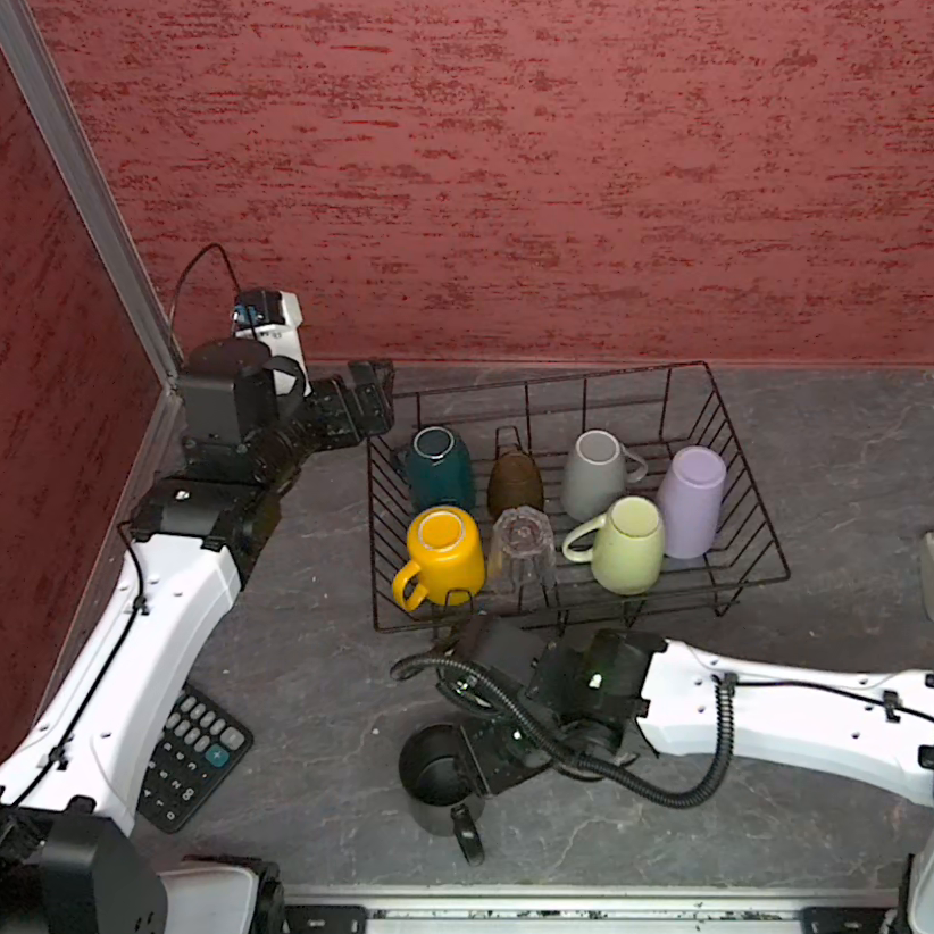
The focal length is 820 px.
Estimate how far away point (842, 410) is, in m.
1.206
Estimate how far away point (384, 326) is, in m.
1.221
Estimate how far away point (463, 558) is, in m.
0.894
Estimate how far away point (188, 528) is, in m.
0.544
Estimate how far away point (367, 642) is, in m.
0.953
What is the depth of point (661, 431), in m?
1.155
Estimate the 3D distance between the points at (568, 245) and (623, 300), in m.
0.125
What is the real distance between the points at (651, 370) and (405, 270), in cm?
36.7
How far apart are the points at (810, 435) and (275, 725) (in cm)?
79.6
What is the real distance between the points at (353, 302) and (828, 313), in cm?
68.7
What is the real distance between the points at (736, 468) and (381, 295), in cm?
54.8
